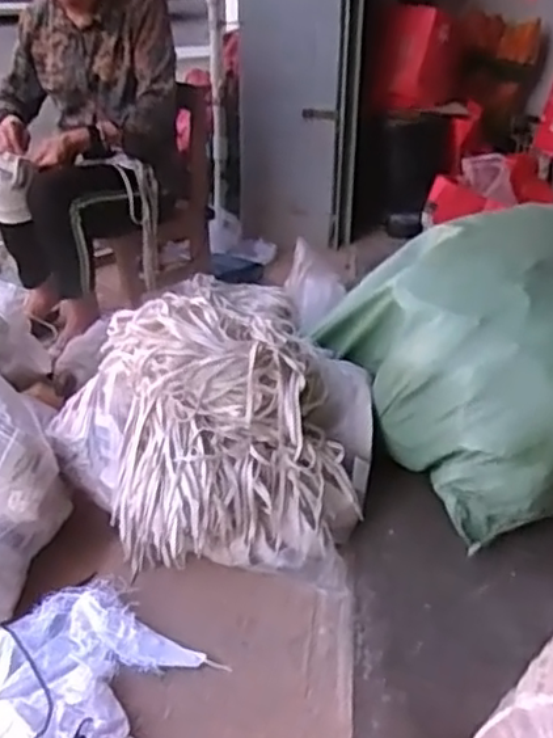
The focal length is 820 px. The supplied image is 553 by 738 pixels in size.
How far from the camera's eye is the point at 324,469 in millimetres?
1354

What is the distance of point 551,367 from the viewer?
1.257 m

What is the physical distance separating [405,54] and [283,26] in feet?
1.506

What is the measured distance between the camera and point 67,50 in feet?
6.751

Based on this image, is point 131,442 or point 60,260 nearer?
point 131,442

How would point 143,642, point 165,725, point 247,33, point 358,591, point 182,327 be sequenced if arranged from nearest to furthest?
point 165,725
point 143,642
point 358,591
point 182,327
point 247,33

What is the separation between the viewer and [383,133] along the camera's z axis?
275.8cm

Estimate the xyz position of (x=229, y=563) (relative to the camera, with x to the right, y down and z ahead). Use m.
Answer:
(-0.074, 0.309, 1.279)

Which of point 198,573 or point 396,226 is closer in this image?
point 198,573

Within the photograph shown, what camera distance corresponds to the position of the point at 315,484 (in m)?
1.328

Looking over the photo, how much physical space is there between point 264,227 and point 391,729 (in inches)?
76.11

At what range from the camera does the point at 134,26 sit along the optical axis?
6.534 feet

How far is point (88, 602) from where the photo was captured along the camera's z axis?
46.51 inches

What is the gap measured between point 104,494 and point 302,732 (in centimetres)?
51.1

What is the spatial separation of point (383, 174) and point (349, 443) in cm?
153.7

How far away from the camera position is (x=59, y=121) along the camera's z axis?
2166mm

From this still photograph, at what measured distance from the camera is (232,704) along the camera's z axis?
3.538 feet

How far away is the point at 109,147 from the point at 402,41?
3.914 ft

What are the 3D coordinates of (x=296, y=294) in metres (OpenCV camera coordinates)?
(0.050, -0.190, 2.131)

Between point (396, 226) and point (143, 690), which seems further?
point (396, 226)

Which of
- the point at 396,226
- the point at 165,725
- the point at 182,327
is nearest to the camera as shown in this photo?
the point at 165,725

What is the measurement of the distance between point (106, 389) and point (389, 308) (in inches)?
20.45

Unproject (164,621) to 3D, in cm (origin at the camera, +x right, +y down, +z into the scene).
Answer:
(-16.6, 37.6, 118.3)
